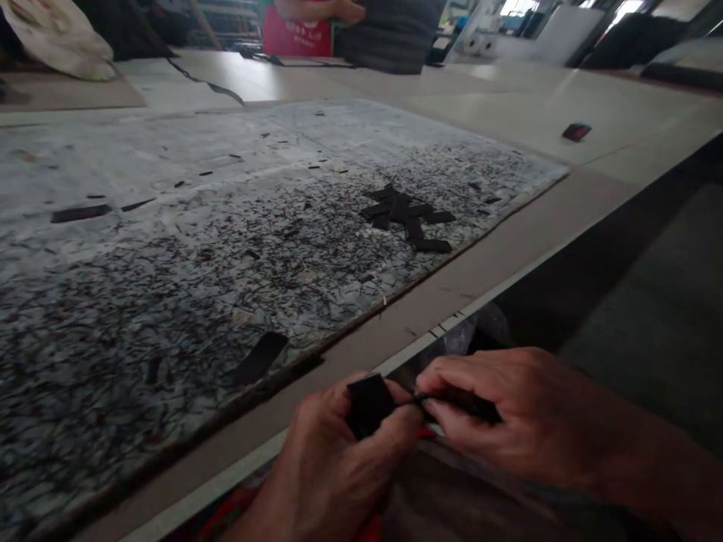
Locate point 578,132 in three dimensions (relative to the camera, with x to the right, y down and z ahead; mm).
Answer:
(666, -568, 733)

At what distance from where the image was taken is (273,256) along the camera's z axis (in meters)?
0.255

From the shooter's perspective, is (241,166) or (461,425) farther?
(241,166)

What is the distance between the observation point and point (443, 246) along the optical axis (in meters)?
0.308

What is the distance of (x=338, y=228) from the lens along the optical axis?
299 mm

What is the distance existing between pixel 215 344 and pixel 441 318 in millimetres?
214

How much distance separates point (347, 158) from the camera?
1.380 ft

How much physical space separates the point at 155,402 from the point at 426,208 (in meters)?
0.397

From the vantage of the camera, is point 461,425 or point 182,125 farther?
point 182,125

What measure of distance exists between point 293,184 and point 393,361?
333 millimetres

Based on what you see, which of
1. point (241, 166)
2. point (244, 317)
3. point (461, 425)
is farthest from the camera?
point (241, 166)

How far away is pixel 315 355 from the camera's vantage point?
0.203 m

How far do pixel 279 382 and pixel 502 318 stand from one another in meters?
1.155

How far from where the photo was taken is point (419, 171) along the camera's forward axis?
42.8cm

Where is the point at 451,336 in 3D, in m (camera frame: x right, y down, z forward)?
(0.365, 0.351, 0.982)

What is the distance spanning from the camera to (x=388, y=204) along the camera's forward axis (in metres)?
0.335

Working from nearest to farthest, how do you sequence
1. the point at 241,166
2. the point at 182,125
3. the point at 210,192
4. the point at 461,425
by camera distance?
the point at 461,425
the point at 210,192
the point at 241,166
the point at 182,125

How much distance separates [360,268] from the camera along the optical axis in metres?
0.264

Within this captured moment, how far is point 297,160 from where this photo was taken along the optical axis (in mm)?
392

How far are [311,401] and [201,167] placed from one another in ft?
1.405

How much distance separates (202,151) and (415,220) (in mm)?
380

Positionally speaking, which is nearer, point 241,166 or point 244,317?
point 244,317

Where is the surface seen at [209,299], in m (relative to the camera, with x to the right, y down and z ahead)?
(-0.141, 0.035, 0.214)
